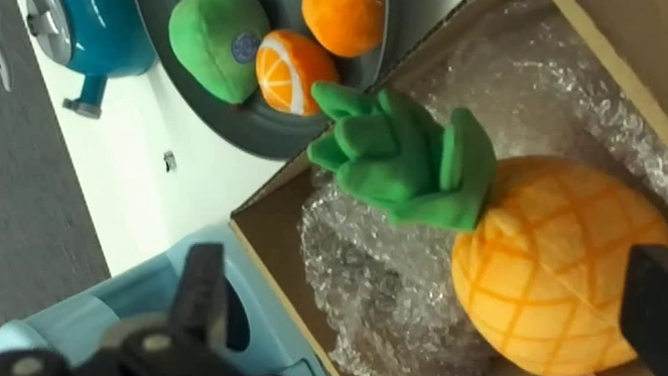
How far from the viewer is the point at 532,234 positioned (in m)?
0.29

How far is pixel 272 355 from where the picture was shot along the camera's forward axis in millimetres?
603

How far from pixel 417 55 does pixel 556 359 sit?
0.13 metres

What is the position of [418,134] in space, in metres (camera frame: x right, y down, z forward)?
(0.032, -0.021, 0.289)

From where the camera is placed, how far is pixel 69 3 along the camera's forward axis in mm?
568

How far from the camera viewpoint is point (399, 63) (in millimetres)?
304

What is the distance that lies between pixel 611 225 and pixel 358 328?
15.7cm

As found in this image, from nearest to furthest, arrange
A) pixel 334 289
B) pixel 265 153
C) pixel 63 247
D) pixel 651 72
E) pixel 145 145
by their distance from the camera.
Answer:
pixel 651 72
pixel 334 289
pixel 265 153
pixel 145 145
pixel 63 247

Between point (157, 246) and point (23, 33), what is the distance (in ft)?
2.13

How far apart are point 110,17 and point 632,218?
43.1cm

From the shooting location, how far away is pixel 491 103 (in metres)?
0.33

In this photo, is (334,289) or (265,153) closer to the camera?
(334,289)

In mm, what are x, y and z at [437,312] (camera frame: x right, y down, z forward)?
(54, 66, 396)

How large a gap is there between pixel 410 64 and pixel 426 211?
67mm

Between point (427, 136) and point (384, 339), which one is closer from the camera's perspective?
point (427, 136)

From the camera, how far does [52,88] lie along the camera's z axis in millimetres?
810

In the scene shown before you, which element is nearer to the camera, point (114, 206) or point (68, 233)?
point (114, 206)

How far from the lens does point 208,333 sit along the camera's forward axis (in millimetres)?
125

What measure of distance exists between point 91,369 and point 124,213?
708 millimetres

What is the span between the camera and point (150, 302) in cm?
61.8

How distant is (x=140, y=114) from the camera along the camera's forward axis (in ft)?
2.25

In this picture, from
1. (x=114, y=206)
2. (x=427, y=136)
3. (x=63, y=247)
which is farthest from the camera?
(x=63, y=247)

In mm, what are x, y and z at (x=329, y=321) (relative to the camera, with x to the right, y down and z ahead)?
(-3, 72, 403)
